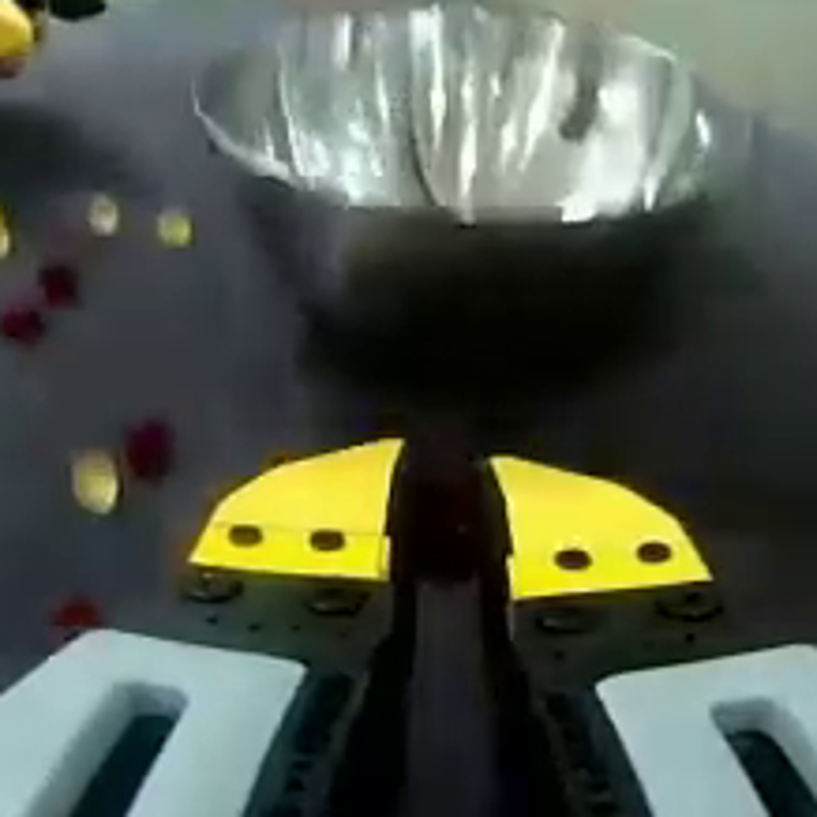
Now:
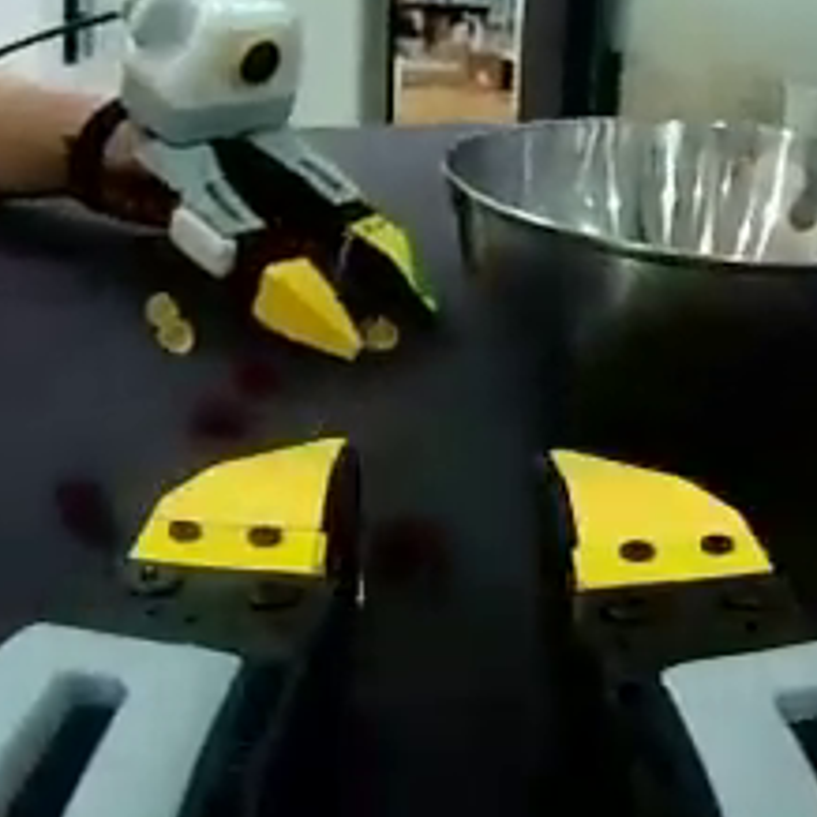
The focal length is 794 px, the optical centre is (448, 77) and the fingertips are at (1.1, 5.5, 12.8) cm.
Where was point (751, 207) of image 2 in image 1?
[515, 116]
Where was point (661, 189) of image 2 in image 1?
[430, 91]
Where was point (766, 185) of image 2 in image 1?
[532, 91]
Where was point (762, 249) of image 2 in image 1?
[525, 163]
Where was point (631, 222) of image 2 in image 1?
[402, 126]
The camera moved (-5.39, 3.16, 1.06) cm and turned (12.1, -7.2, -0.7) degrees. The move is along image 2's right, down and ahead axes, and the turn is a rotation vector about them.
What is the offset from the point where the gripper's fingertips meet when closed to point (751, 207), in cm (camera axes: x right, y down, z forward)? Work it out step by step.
Same point in image 1: (515, 116)
Lens distortion: too large to triangulate
Depth ≈ 31.2 cm
Right of the camera ≈ 12.7 cm
Down from the camera ≈ 5.5 cm
Offset = (right, down, depth) - fingertips = (12.7, 5.5, 31.2) - (1.1, 5.5, 12.8) = (11.6, 0.0, 18.4) cm
Between the fingers? no
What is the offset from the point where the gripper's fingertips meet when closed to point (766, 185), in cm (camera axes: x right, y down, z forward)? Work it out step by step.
Same point in image 1: (532, 91)
Lens distortion: too large to triangulate
Depth ≈ 31.5 cm
Right of the camera ≈ 13.5 cm
Down from the camera ≈ 4.6 cm
Offset = (right, down, depth) - fingertips = (13.5, 4.6, 31.5) - (1.1, 5.5, 12.8) = (12.4, -0.9, 18.7) cm
Between the fingers? no
